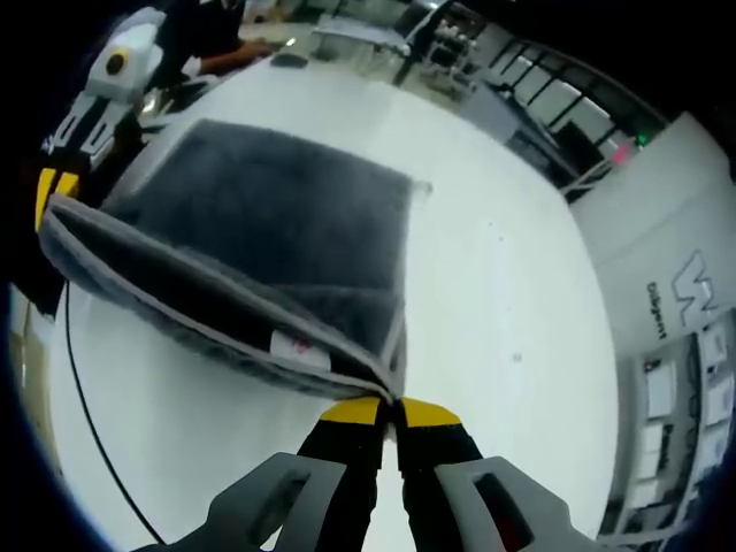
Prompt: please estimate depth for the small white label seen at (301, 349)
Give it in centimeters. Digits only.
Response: 10.3

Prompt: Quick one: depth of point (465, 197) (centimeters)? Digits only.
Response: 38.5

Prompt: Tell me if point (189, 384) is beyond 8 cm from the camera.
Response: yes

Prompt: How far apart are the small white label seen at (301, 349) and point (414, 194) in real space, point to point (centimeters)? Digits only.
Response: 28.2

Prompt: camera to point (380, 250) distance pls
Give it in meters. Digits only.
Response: 0.250

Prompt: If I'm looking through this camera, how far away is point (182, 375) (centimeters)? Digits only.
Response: 13.8

